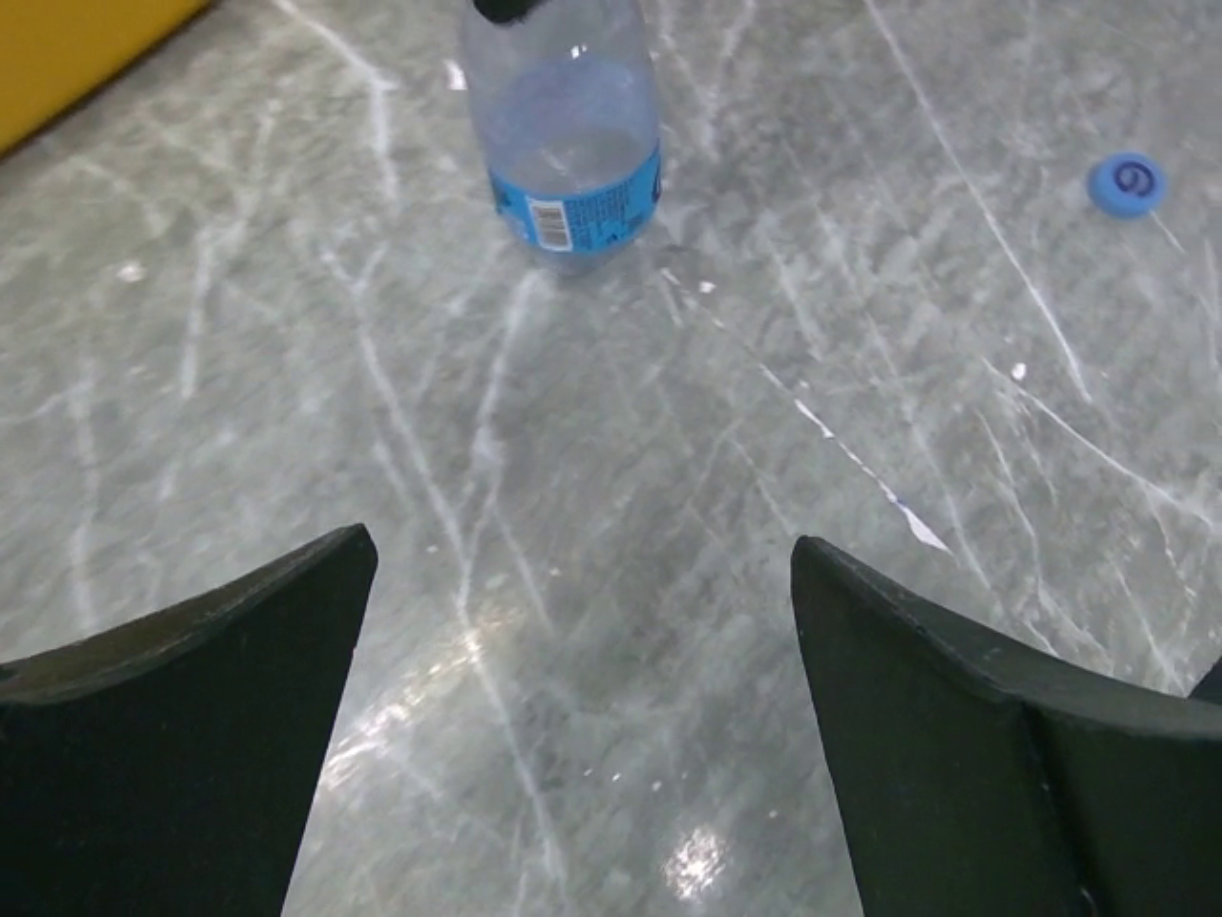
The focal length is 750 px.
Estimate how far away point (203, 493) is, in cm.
30.7
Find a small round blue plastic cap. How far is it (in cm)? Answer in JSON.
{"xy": [1127, 186], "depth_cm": 35.0}
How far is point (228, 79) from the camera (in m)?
0.362
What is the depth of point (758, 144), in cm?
35.7
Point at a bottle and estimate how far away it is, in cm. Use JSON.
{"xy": [562, 90], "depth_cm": 23.9}
